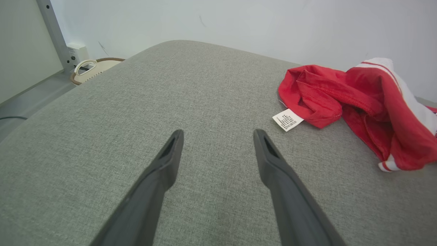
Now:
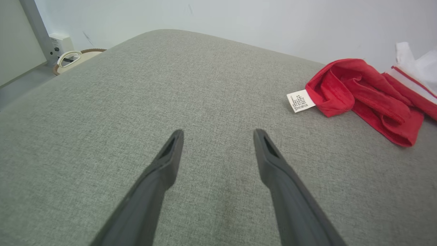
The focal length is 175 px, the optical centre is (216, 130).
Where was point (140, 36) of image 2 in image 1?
[155, 47]
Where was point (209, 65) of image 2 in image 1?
[222, 75]
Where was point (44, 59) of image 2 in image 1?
[61, 68]
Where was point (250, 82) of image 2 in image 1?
[261, 91]
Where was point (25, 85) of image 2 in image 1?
[43, 91]
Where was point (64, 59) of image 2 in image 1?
[80, 67]
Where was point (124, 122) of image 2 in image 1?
[147, 128]
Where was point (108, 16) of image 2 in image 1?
[122, 27]
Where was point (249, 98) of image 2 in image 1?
[261, 106]
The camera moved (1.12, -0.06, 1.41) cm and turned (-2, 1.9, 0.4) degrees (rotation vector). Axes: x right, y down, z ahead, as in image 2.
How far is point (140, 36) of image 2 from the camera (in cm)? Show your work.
Same point in image 1: (155, 47)
Lens distortion: small
Without the rotation = (155, 47) rotated by (2, -1.9, -0.4) degrees = (147, 39)
Shift in x = 147 - 140 = 7 px, too small to triangulate
Estimated depth ~ 37.7 cm
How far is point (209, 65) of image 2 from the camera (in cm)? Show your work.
Same point in image 1: (222, 75)
Lens distortion: small
Without the rotation = (222, 75) rotated by (2, -1.9, -0.4) degrees = (216, 68)
Shift in x = 216 - 209 = 7 px, too small to triangulate
Estimated depth ~ 27.7 cm
